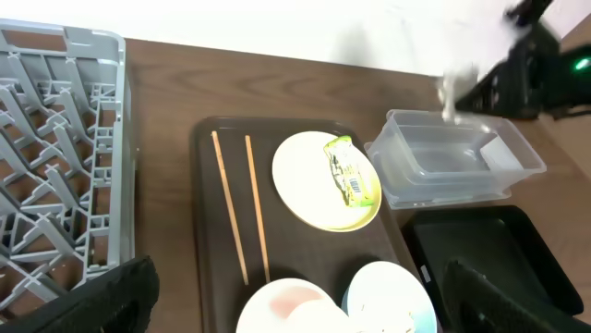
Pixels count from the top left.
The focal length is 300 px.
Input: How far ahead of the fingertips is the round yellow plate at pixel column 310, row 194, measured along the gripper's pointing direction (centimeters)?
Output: 32.8 cm
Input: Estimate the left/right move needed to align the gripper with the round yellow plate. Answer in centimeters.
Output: 2.0 cm right
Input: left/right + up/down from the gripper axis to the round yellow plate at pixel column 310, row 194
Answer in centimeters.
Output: 2.0 cm right, then 17.1 cm down
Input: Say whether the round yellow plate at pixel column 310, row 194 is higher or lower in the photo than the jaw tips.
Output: higher
